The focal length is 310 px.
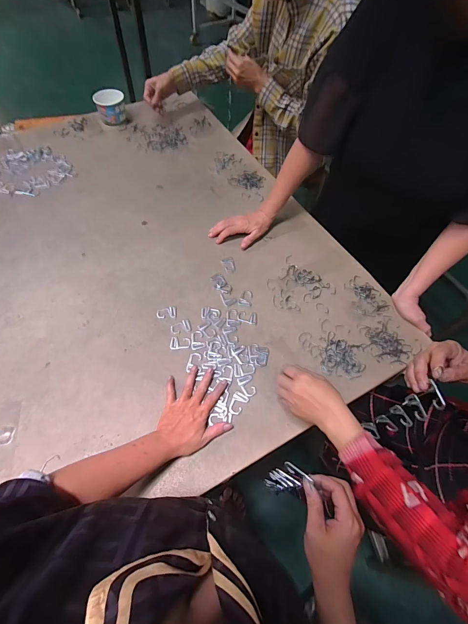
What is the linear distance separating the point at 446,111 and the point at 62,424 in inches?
33.54

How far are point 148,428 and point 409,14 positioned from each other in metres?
0.78

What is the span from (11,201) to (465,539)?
1.20 meters

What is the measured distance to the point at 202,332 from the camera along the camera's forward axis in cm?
67.1

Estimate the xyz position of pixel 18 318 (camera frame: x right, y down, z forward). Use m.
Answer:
(-0.475, 0.016, 0.684)

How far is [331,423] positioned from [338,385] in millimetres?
174

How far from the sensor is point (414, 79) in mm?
531

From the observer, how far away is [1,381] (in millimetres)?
601

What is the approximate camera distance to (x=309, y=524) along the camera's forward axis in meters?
0.38

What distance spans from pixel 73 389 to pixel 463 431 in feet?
2.44

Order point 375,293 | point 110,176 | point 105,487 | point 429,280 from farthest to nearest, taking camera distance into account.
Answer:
point 110,176
point 375,293
point 429,280
point 105,487

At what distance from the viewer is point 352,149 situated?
0.66m

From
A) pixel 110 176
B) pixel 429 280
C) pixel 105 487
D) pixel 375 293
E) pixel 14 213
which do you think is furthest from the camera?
pixel 110 176

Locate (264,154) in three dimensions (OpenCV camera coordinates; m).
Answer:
(0.113, -0.576, 1.170)

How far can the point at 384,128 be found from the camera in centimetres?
59.8

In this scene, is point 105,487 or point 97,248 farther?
point 97,248

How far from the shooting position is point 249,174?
97.7 cm

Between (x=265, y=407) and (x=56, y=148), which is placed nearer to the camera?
(x=265, y=407)

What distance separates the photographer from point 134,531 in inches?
10.66

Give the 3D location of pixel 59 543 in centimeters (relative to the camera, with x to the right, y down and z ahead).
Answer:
(-13.6, 18.1, 23.6)

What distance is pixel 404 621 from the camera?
3.735 ft

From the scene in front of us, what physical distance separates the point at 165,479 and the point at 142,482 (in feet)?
0.13

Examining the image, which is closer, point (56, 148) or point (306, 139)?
point (306, 139)
